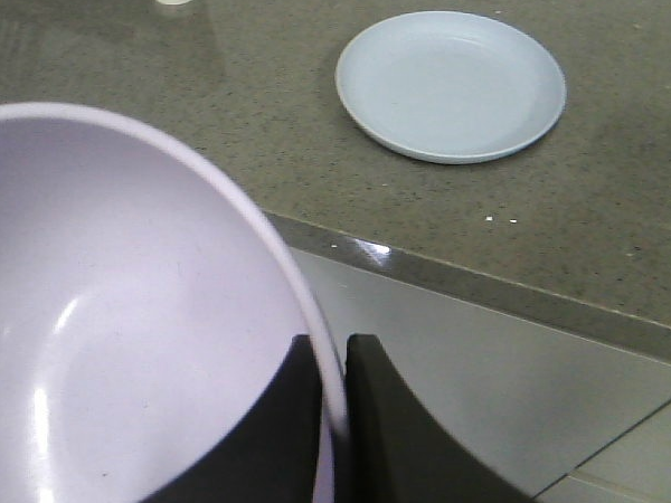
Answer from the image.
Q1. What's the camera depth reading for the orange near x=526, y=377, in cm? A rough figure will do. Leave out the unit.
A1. not in view

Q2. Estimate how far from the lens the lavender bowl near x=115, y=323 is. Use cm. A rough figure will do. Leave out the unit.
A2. 16

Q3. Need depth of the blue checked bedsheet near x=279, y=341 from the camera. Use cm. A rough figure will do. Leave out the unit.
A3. not in view

